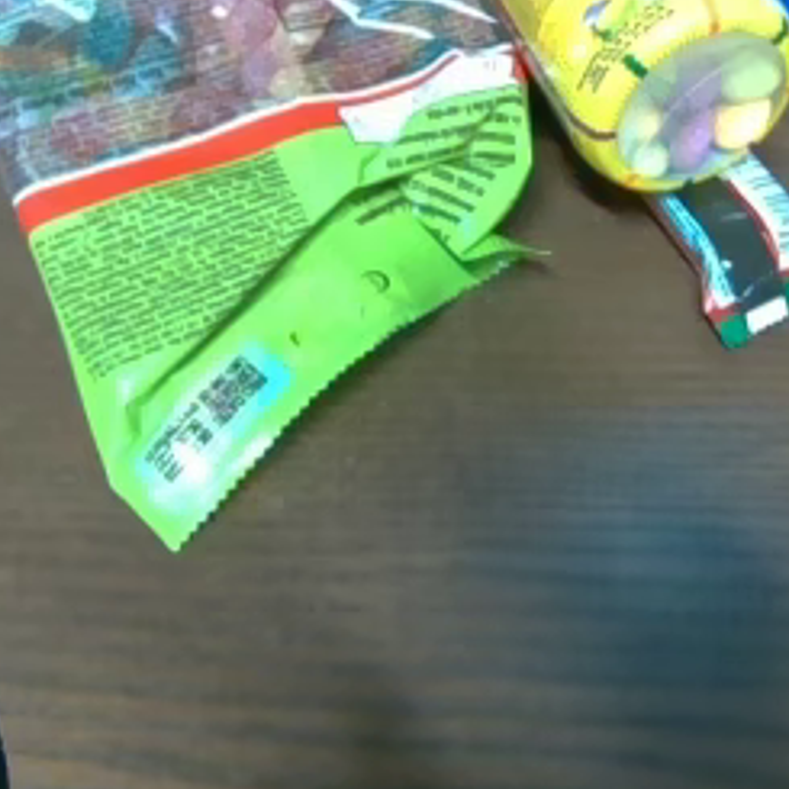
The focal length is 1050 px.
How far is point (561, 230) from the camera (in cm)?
28.4
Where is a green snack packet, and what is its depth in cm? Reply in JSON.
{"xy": [230, 43], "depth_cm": 25.8}
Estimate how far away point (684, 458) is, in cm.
24.1
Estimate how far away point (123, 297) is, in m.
0.24
